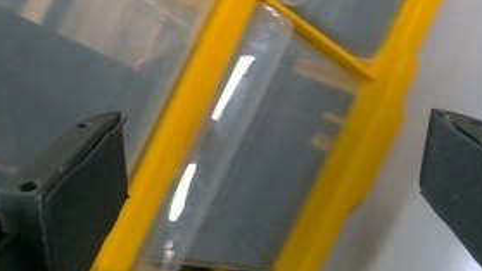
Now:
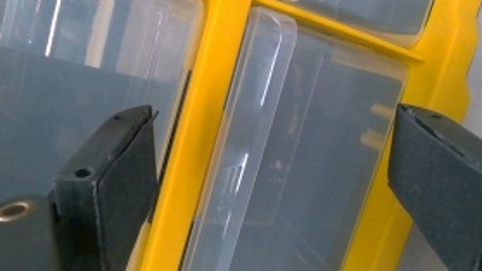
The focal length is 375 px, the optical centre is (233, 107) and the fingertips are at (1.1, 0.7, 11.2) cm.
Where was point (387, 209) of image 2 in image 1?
[327, 206]
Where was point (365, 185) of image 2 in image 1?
[310, 182]
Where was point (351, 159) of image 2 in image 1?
[301, 157]
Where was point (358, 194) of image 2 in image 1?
[303, 189]
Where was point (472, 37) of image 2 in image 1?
[414, 66]
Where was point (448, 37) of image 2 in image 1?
[396, 63]
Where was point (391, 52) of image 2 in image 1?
[353, 68]
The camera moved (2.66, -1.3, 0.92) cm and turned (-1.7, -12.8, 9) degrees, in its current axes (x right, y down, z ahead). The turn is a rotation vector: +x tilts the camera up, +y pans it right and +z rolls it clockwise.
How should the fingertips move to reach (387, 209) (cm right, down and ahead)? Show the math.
In image 1: (327, 206)
Lens distortion: small
Corrected for the turn = (327, 206) rotated by (1.7, 12.8, -9) degrees = (437, 179)
Shift in x = 437 - 387 = 50 px
Pixels from centre = 437 - 233 = 204 px
Depth = (focal length * move right - pixels from centre * move ahead) / shift = (375 * 2.66 - 204 * 0.92) / 50 = (997.5 - 187.68) / 50 = 809.82 / 50 = 16.2 cm
Right of the camera = (x - centre x) * depth / focal length = (387 - 233) * 16.2 / 375 = 6.7 cm
Down from the camera = (y - centre y) * depth / focal length = (209 - 107) * 16.2 / 375 = 4.4 cm
Offset = (right, down, depth) - fingertips = (6.7, 4.4, 16.2) - (1.1, 0.7, 11.2) = (5.6, 3.7, 5.0) cm
Between the fingers? no
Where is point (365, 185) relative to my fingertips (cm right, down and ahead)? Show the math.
In image 1: (310, 182)
Lens distortion: small
Corrected for the turn = (310, 182) rotated by (1.7, 12.8, -9) degrees = (413, 155)
Shift in x = 413 - 365 = 48 px
Pixels from centre = 413 - 233 = 180 px
Depth = (focal length * move right - pixels from centre * move ahead) / shift = (375 * 2.66 - 180 * 0.92) / 48 = (997.5 - 165.6) / 48 = 831.9 / 48 = 17.3 cm
Right of the camera = (x - centre x) * depth / focal length = (365 - 233) * 17.3 / 375 = 6.1 cm
Down from the camera = (y - centre y) * depth / focal length = (185 - 107) * 17.3 / 375 = 3.6 cm
Offset = (right, down, depth) - fingertips = (6.1, 3.6, 17.3) - (1.1, 0.7, 11.2) = (5.0, 2.9, 6.1) cm
Between the fingers? no
